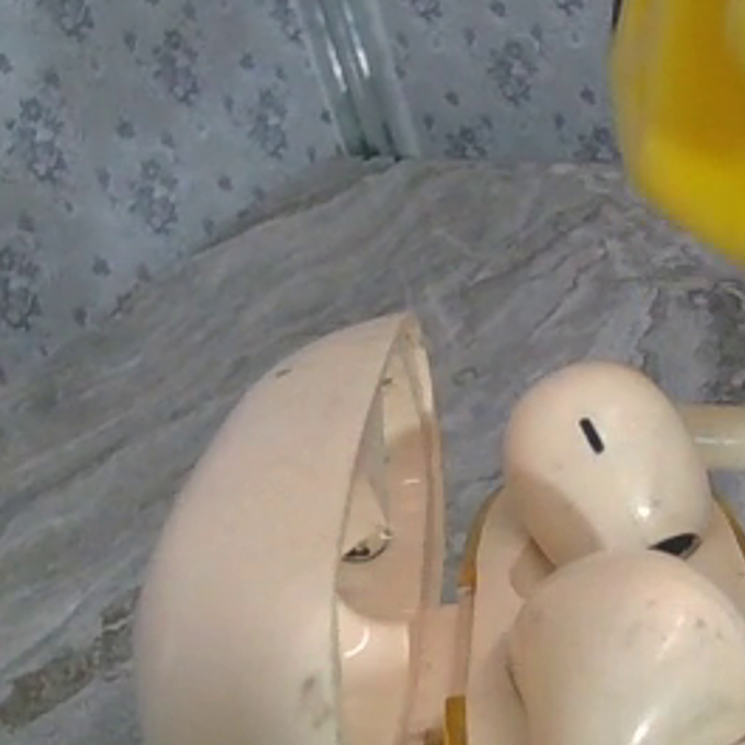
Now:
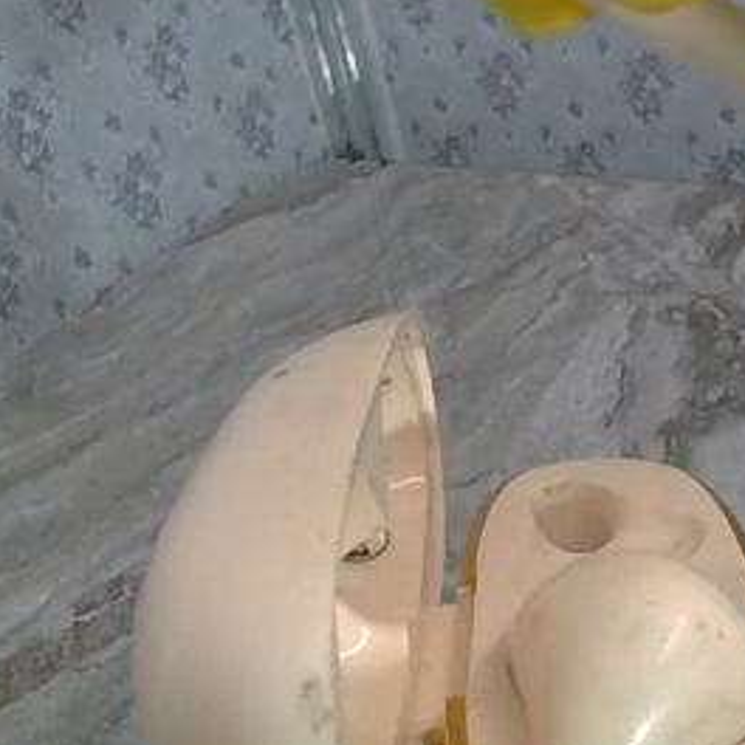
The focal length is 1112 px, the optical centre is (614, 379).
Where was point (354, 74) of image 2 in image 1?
[365, 71]
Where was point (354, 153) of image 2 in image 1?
[368, 150]
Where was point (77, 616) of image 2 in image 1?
[106, 625]
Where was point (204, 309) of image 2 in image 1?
[223, 312]
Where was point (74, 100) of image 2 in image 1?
[86, 108]
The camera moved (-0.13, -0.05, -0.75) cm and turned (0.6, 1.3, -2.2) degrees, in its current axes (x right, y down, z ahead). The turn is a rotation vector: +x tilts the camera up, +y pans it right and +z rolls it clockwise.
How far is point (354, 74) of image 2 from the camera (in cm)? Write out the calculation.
Match in image 1: (365, 71)
Lens distortion: small
Without the rotation = (365, 71) rotated by (-0.6, -1.3, 2.2) degrees = (351, 72)
Parallax in x = 351 - 354 = -3 px, too small to triangulate
Depth ~ 84.4 cm
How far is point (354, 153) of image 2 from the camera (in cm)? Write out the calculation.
Match in image 1: (368, 150)
Lens distortion: small
Without the rotation = (368, 150) rotated by (-0.6, -1.3, 2.2) degrees = (351, 151)
Parallax in x = 351 - 354 = -3 px, too small to triangulate
Depth ~ 86.8 cm
